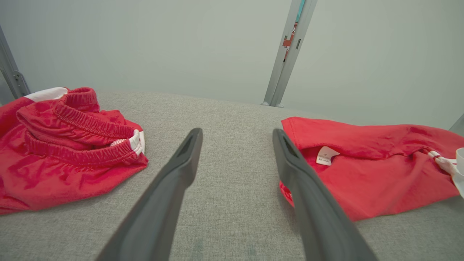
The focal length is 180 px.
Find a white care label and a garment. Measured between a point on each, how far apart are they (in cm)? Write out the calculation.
White care label: pixel (327, 152), depth ≈ 25.3 cm
Garment: pixel (384, 178), depth ≈ 22.4 cm
Gap in the image plane ≈ 6.8 cm
Depth gap = 25.3 − 22.4 = 2.9 cm
Distance = √(gap in the image plane² + depth gap²) = √(6.8² + 2.9²) = 7.4 cm
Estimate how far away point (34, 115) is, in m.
0.178
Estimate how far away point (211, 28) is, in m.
0.588
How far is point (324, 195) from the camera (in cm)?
6.4
